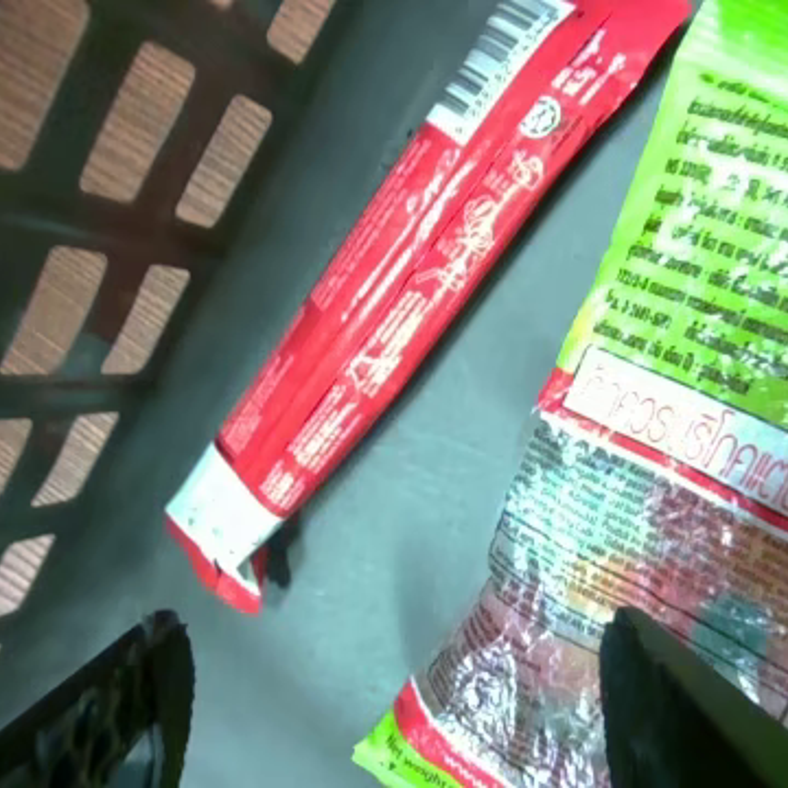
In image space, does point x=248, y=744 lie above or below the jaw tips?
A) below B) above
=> A
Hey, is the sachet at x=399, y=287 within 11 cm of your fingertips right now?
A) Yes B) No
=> A
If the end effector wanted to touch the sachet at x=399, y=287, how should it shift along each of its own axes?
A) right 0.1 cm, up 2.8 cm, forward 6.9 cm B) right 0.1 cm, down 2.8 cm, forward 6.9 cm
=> A
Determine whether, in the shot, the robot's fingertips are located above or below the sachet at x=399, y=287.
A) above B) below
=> B
